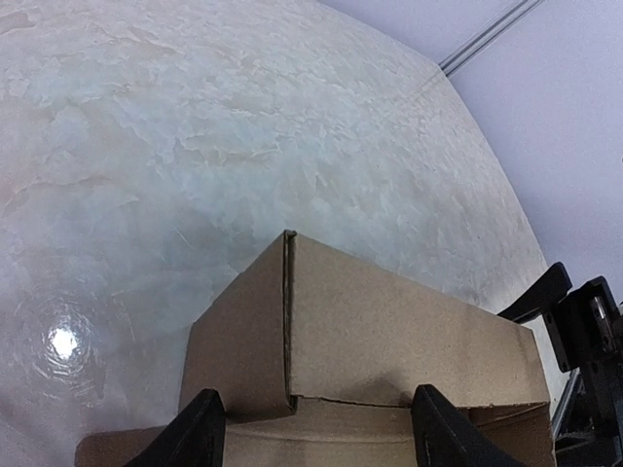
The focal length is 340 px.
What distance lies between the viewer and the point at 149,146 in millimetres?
188

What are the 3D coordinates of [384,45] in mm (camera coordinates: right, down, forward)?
(124, -329, 530)

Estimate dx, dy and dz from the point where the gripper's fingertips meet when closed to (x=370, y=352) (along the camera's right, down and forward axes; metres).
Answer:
(0.016, -0.015, 0.005)

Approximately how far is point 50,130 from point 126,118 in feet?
0.164

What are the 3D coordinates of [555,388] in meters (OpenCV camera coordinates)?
(0.364, 0.232, 0.389)

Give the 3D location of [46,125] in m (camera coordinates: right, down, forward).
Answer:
(-0.154, -0.063, 0.150)

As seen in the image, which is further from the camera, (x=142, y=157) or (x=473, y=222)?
(x=473, y=222)

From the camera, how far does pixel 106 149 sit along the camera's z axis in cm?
17.0

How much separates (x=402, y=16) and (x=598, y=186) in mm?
522

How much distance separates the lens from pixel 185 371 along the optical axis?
146 mm

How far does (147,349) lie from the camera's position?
0.467 ft

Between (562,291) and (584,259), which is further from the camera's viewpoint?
(584,259)

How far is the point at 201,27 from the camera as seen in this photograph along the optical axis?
0.874ft

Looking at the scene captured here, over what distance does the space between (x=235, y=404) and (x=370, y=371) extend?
0.043 m

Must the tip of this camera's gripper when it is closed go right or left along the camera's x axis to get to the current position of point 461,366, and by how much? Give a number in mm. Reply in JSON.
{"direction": "right", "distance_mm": 58}

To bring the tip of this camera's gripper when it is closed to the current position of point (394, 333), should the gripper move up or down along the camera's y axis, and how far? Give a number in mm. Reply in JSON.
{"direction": "up", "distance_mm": 18}

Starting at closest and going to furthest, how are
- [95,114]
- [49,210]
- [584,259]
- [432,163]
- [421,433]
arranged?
[421,433], [49,210], [95,114], [432,163], [584,259]

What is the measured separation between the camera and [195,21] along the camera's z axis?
26.5 cm

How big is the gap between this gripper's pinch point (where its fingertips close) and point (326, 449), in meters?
0.102

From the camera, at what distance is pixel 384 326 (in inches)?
4.26

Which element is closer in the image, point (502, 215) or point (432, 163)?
point (432, 163)

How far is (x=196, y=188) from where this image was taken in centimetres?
19.6

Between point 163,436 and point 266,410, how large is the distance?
29 millimetres

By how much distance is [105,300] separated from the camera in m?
0.140

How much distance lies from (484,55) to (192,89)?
0.754 m

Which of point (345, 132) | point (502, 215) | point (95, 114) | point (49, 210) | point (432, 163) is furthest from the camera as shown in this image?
point (502, 215)

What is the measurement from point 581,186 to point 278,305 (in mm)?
742
